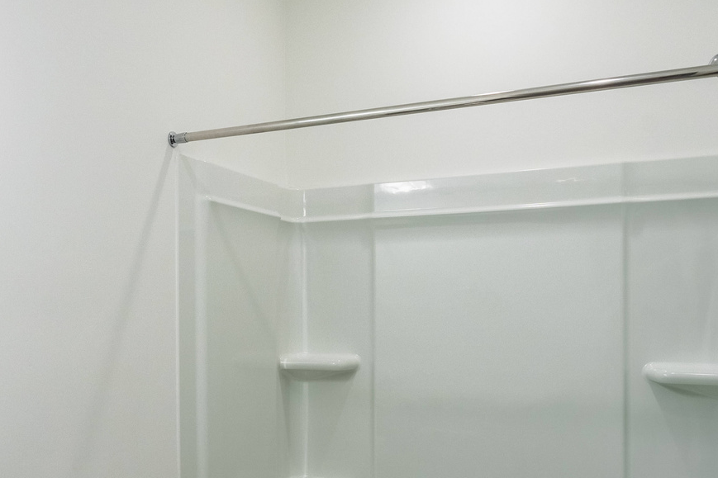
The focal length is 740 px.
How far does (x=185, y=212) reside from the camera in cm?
219

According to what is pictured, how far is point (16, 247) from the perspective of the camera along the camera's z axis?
5.02 ft

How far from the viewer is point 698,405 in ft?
7.30

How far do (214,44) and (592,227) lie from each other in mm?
1309

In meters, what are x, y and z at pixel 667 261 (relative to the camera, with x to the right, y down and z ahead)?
(0.89, 0.08, 2.30)

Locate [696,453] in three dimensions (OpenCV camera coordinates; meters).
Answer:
(0.97, 0.64, 2.21)

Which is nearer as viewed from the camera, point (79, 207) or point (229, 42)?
point (79, 207)

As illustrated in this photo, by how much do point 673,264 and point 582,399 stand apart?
1.54 ft

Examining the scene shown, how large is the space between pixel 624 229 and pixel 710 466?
73 centimetres

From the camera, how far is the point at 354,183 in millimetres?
2709

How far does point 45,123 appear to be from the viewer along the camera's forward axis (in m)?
1.66

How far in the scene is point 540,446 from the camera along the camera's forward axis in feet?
7.70

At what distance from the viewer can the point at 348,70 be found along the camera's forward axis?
112 inches

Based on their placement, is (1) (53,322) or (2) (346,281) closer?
(1) (53,322)

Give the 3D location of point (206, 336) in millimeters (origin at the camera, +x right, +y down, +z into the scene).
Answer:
(-465, 299, 2178)

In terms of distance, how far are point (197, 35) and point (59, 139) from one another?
2.51 ft

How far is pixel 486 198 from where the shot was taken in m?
2.50

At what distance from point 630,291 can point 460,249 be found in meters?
0.52

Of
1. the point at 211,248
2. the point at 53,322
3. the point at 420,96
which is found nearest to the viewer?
the point at 53,322

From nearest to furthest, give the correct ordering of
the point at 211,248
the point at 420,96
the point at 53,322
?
the point at 53,322 → the point at 211,248 → the point at 420,96

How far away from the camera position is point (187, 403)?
2116 millimetres

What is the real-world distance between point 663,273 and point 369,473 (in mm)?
1123

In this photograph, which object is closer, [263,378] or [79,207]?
[79,207]
